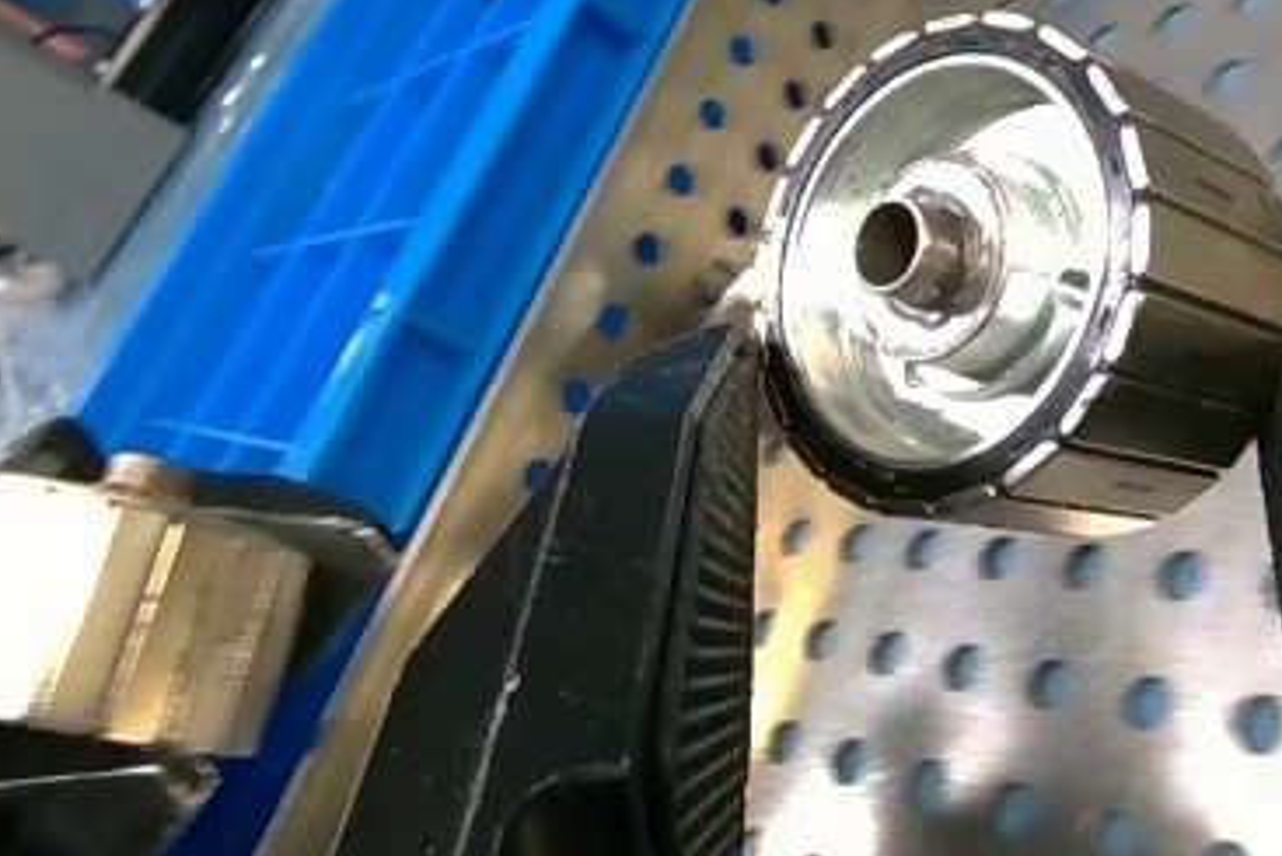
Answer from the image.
Question: Hit the held roller sideways toward the nearest side edge of the frame. Which way is that, right or left?
Answer: right

Question: Would taping a card over the right half of the image leave the held roller mostly uncovered?
Answer: no

